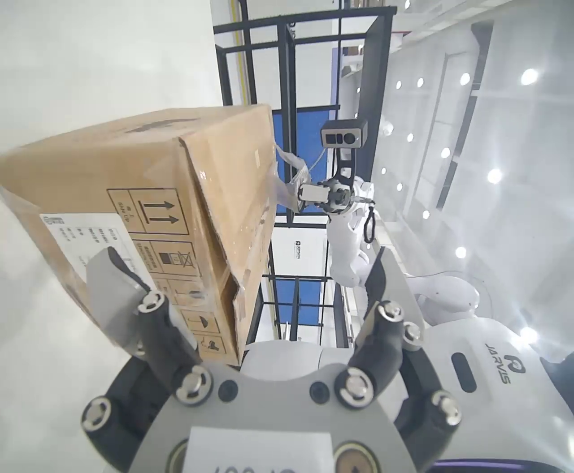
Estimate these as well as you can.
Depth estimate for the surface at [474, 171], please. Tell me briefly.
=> The camera is separated from the surface at [474, 171] by 408.7 centimetres.
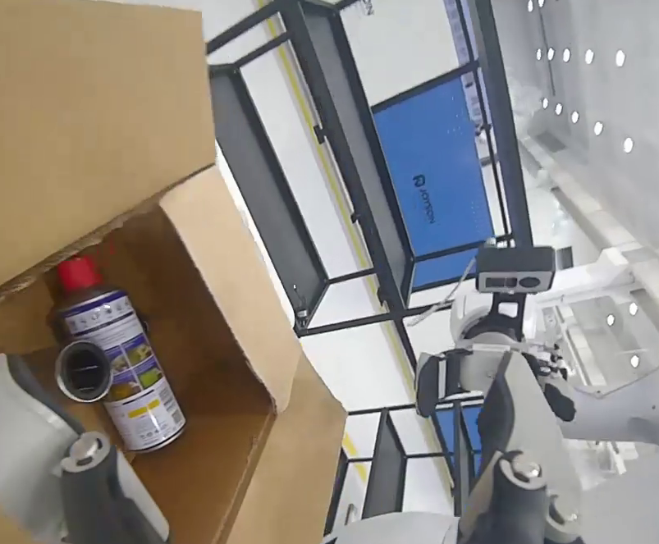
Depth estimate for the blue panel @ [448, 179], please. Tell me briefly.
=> The camera is separated from the blue panel @ [448, 179] by 302.9 centimetres.
